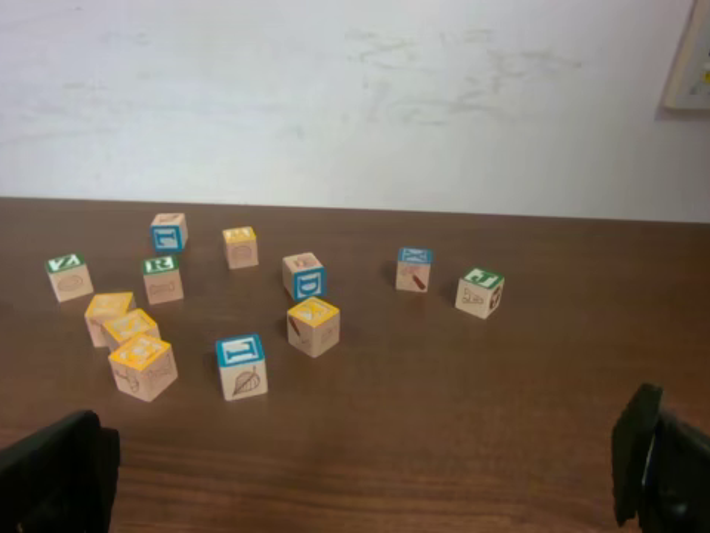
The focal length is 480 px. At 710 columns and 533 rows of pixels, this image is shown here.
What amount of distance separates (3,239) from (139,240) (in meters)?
0.157

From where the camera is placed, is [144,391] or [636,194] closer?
[144,391]

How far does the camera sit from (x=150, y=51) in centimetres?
53.9

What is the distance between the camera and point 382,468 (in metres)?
0.288

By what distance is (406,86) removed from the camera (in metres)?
0.550

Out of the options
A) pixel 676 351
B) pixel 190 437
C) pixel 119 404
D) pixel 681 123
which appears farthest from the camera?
pixel 681 123

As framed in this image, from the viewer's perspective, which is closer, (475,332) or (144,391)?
(144,391)

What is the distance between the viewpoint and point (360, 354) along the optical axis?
14.86 inches

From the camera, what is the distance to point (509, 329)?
413 mm

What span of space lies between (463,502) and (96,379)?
265 mm

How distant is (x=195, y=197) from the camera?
2.066 ft

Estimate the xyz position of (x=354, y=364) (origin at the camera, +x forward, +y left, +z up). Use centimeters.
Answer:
(36.7, 0.1, -7.5)

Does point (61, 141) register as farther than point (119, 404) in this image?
Yes

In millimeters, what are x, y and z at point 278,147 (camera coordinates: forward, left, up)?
(592, 95, 148)

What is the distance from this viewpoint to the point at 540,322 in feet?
1.389

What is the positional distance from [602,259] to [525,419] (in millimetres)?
279

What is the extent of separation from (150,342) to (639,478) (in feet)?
1.036

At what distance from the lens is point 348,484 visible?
27.7 centimetres

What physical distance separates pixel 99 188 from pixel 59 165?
0.056m

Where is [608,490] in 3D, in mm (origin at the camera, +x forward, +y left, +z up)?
(281, -147, -130)

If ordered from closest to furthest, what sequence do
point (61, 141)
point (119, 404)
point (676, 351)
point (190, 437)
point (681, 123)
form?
point (190, 437)
point (119, 404)
point (676, 351)
point (681, 123)
point (61, 141)

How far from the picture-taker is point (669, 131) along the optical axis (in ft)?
1.847

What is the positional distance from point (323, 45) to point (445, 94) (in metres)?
0.149
